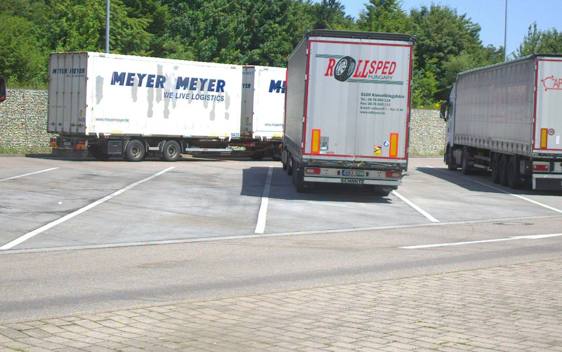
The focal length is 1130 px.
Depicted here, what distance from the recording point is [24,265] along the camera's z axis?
535 inches

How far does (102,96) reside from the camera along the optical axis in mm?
41954

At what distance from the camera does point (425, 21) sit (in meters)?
73.7

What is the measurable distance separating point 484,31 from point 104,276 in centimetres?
6310

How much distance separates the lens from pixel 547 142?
34.2 meters

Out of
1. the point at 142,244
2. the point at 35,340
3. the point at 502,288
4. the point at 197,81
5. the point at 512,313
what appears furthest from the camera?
the point at 197,81

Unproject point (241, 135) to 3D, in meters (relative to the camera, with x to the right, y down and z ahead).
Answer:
(-1.64, -1.69, 46.98)

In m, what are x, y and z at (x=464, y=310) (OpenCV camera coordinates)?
(1.56, 1.13, 9.58)

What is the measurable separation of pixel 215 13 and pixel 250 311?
49.1 metres

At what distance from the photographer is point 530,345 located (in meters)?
8.17

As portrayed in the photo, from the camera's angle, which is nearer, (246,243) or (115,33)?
(246,243)

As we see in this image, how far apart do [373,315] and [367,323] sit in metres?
0.49

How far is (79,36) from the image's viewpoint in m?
51.3

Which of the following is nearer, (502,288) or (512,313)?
(512,313)

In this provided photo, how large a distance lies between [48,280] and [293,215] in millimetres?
10617

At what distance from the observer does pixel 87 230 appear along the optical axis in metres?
18.4

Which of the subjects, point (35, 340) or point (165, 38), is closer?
point (35, 340)

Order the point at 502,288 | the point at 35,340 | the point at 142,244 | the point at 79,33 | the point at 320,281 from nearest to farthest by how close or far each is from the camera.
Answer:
the point at 35,340, the point at 502,288, the point at 320,281, the point at 142,244, the point at 79,33

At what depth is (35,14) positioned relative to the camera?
5228cm

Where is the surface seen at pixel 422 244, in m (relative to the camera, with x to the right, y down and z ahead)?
(2.17, 1.03, 17.29)

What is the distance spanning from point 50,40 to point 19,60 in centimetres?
396

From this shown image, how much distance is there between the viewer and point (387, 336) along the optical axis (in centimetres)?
824

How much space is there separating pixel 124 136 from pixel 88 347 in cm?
3621
